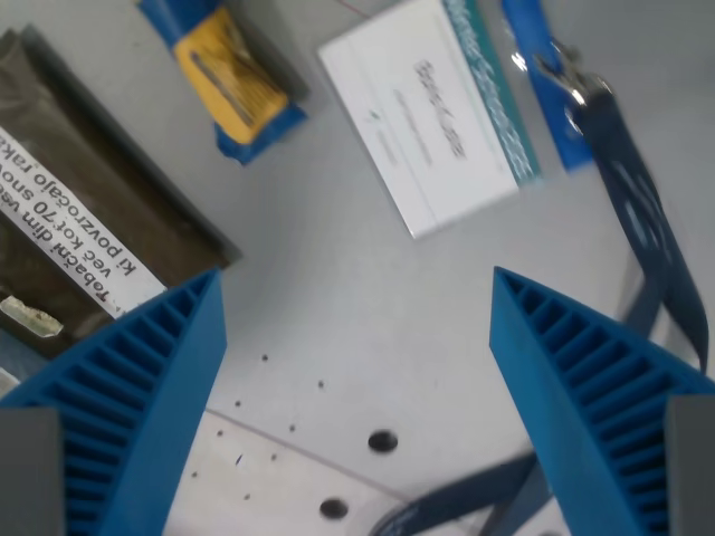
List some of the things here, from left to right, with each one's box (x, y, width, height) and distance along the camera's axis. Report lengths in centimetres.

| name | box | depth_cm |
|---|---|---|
| brown tobacco pouch | [0, 31, 227, 326] | 34.7 |
| blue and yellow packet | [137, 0, 169, 164] | 29.4 |
| white business card | [320, 0, 217, 237] | 31.7 |
| dark blue lanyard | [370, 453, 182, 83] | 40.9 |
| dark blue lanyard | [573, 92, 135, 281] | 33.7 |

